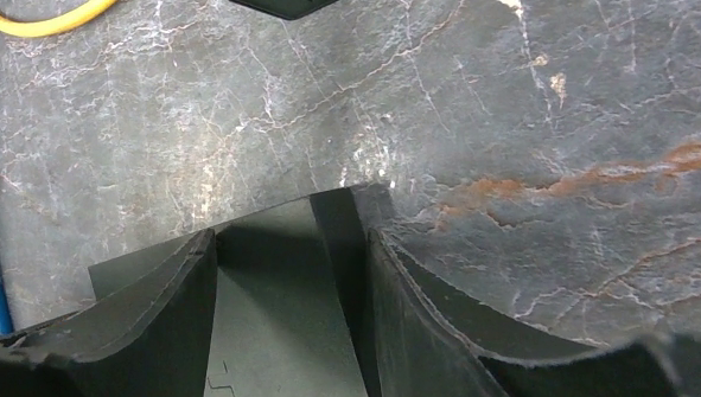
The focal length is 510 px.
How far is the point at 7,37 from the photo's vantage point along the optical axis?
0.23 m

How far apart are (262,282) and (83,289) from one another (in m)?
0.12

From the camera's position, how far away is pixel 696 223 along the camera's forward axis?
12.2 cm

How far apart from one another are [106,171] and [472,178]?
14.9 centimetres

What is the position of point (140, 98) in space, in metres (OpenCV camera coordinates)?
(-0.082, -0.039, 0.191)

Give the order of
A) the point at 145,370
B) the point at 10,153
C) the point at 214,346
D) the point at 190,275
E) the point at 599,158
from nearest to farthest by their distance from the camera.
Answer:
the point at 145,370
the point at 190,275
the point at 599,158
the point at 214,346
the point at 10,153

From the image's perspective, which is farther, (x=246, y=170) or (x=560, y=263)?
(x=246, y=170)

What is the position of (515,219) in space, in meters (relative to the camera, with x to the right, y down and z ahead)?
(0.042, 0.005, 0.138)

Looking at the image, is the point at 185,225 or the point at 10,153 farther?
the point at 10,153

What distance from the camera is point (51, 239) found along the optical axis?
0.23m

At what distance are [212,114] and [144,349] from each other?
0.12 metres

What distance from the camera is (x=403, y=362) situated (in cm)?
9.8

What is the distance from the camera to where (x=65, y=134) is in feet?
0.70

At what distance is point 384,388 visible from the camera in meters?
0.12

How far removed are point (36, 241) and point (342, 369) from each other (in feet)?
0.58

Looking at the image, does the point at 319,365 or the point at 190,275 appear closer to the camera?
the point at 190,275

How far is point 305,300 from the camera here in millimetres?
138

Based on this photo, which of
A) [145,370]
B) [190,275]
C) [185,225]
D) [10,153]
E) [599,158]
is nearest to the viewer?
[145,370]

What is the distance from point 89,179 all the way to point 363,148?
12.9 cm

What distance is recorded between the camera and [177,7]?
17.8cm

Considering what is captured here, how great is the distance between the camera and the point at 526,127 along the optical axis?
135 mm

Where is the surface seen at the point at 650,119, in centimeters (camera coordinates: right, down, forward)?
(6.8, -1.8, 12.3)

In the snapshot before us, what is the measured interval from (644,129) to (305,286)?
0.294 feet
